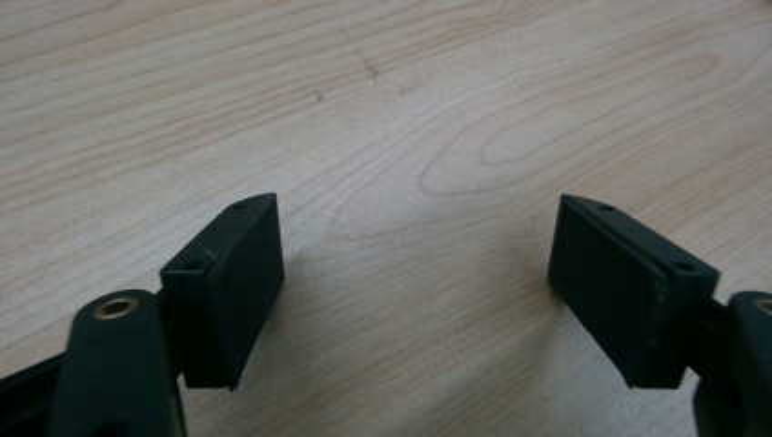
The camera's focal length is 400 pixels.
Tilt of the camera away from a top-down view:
27°
